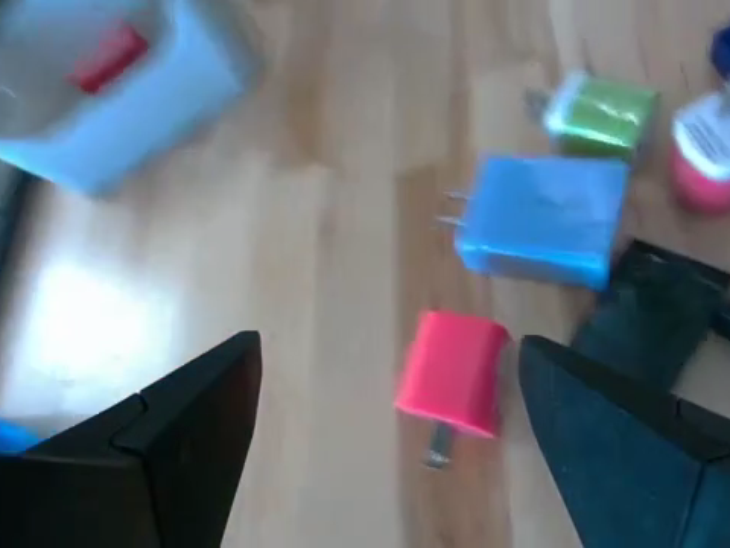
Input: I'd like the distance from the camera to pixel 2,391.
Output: Roughly 328 millimetres.
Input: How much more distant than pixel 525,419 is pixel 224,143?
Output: Roughly 139 millimetres.
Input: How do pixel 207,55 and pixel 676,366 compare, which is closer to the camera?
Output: Pixel 676,366.
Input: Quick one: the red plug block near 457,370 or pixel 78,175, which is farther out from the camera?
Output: Pixel 78,175.
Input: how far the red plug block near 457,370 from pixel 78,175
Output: Roughly 313 millimetres.
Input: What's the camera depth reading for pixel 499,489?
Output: Roughly 185 millimetres.
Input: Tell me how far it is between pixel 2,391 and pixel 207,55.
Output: Roughly 269 millimetres.
